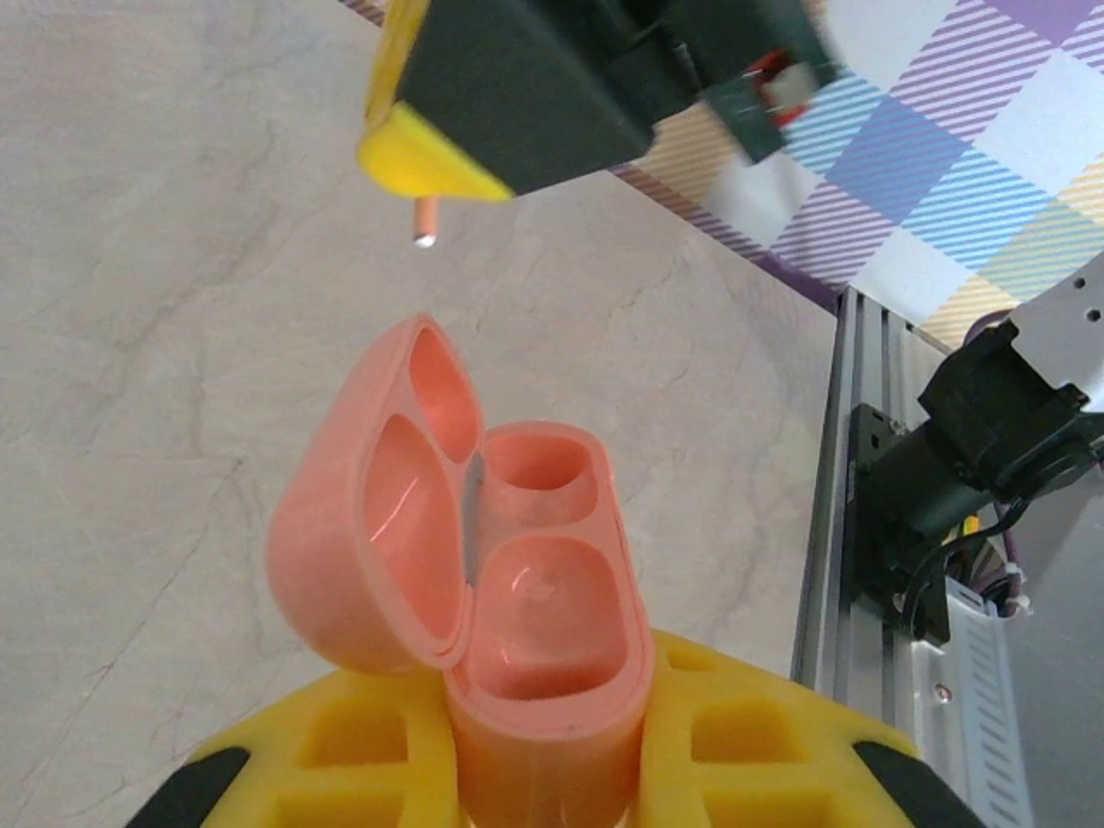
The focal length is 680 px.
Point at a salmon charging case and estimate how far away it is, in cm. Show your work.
Position in the image: (454, 547)
Edge pixels: (329, 410), (638, 740)
Size in the image = √((638 − 329)² + (740 − 410)²) = 452 px
True size ≈ 4.4 cm
Depth = focal length × true size ÷ size in the image = 680 × 4.4 ÷ 452 = 6.6 cm
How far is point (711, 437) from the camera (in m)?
0.447
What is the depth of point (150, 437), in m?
0.290
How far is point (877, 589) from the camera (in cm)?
40.4
